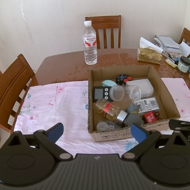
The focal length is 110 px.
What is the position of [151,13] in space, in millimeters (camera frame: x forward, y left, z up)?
(872, -650, 968)

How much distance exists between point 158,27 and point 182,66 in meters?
0.959

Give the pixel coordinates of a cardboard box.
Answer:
[170, 100]

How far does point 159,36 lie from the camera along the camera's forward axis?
1042mm

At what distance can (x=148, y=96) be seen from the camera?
1.090 ft

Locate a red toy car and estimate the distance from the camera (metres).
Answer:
[151, 117], 0.275 metres

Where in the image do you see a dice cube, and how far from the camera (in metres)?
[122, 79], 0.386 metres

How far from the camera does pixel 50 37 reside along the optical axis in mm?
1124

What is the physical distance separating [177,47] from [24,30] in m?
1.832

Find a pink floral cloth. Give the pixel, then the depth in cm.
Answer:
[51, 102], 39.4 cm

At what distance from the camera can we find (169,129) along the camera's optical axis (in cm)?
27.5

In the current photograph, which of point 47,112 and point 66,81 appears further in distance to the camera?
point 66,81

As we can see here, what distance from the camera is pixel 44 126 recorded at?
330 millimetres

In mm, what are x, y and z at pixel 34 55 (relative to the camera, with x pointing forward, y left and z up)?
(1284, 855, 557)

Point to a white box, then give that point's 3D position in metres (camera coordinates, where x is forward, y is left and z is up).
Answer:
(141, 86), at (0.334, -0.150, 0.029)

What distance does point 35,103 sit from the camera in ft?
1.314

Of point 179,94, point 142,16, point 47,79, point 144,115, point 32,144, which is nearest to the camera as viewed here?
point 32,144

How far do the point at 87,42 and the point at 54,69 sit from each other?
234 millimetres

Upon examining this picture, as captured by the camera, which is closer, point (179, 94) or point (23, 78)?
point (179, 94)

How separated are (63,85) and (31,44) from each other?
46.60 inches

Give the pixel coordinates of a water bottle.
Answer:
[90,44]

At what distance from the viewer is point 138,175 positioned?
0.040 meters

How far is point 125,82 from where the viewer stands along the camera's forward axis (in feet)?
1.229
